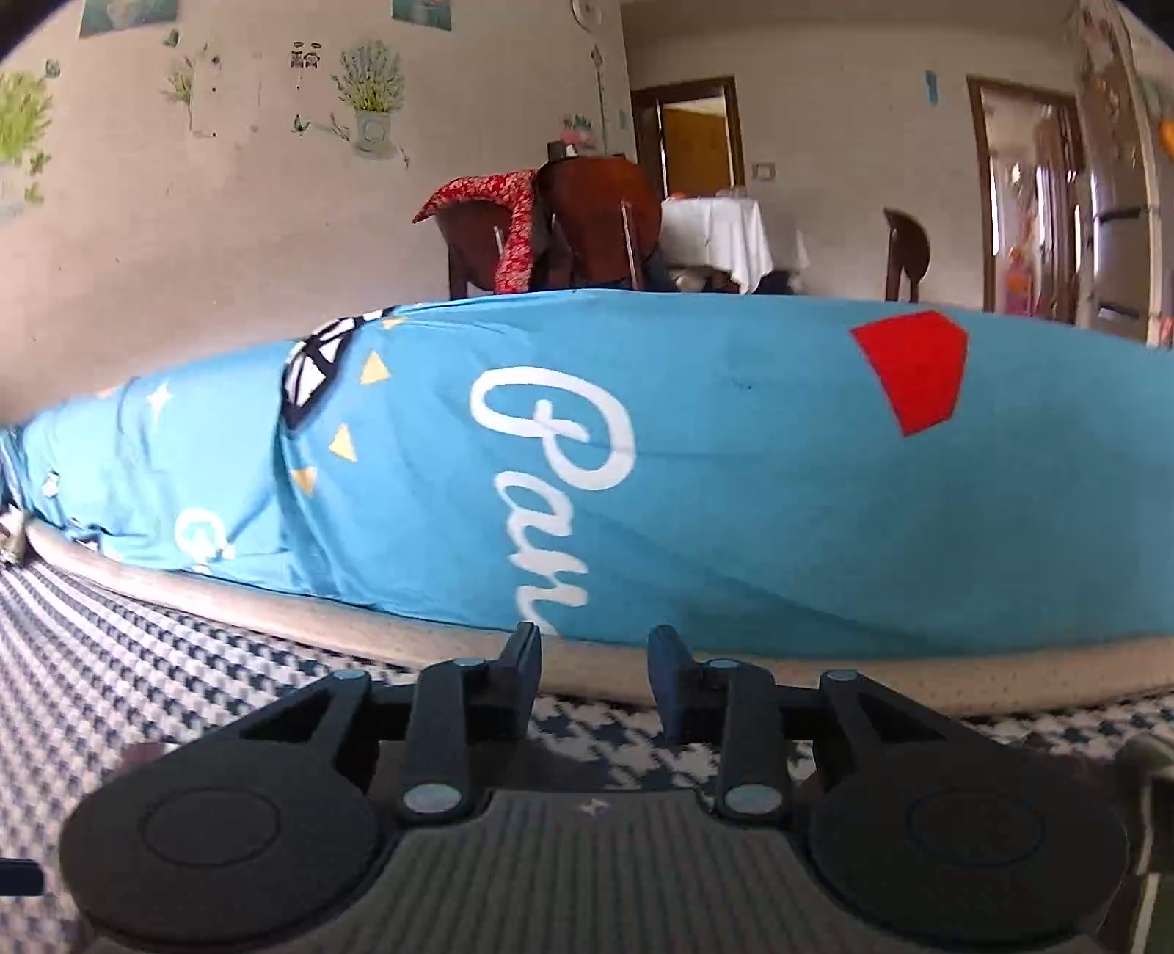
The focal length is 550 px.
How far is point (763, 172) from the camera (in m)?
3.259
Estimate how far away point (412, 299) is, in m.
1.661
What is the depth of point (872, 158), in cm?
280.7
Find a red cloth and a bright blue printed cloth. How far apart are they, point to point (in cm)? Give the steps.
Red cloth: pixel (511, 190), depth ≈ 125.1 cm
Bright blue printed cloth: pixel (756, 475), depth ≈ 23.7 cm
Difference across the image ≈ 86.9 cm
Depth difference = 125.1 − 23.7 = 101.4 cm
Distance = √(difference across the image² + depth difference²) = √(86.9² + 101.4²) = 133.5 cm
